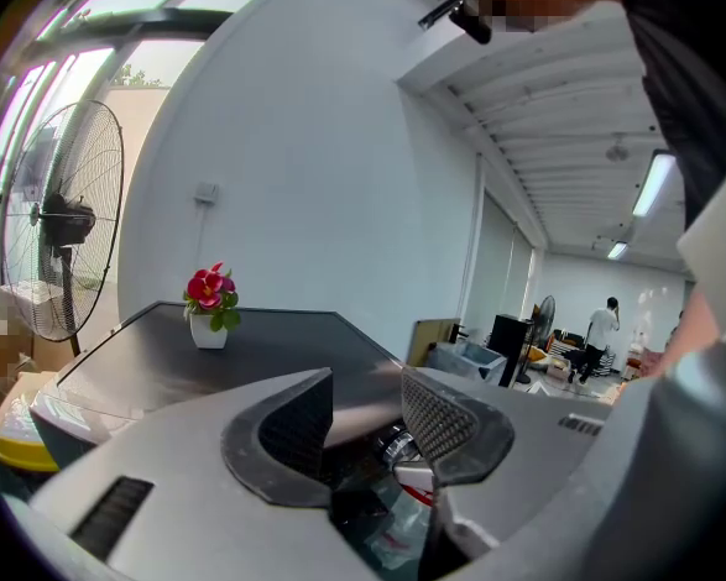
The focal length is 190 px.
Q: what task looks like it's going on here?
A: maybe reaching toward the potted flower, but it's not clear
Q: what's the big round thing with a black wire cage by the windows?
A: it's a large standing fan.
Q: In this picture, how far from the camera is the spot at pixel (255, 165), in metres? Number only.
A: 0.652
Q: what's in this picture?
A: a fisheye view from a gripper with dark textured jaws facing a dark table with a small potted flower on it, in a white-walled room with a big fan on the left and a person in the background.
Q: Which of the spot at pixel (332, 166) and the point near (397, 443) is at the front, depth-wise?
A: point near (397, 443)
